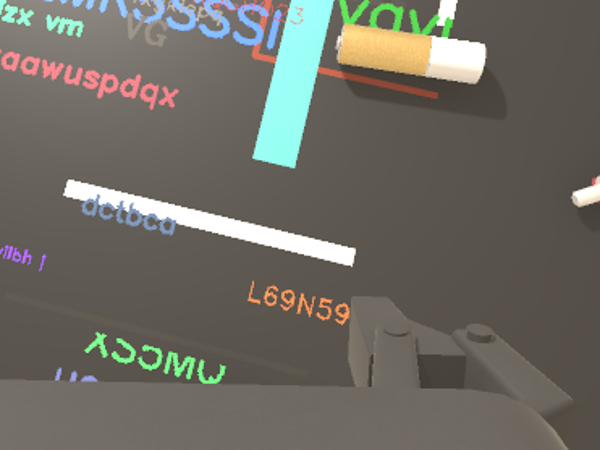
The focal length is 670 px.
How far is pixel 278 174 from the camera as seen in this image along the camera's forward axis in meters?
0.24

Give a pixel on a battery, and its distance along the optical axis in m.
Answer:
(411, 54), 0.237 m

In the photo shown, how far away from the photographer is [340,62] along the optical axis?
243 millimetres

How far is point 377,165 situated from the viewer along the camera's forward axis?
9.73 inches

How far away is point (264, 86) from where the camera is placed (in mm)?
247

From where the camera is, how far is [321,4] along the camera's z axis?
0.25m

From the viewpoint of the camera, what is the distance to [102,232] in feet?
0.78
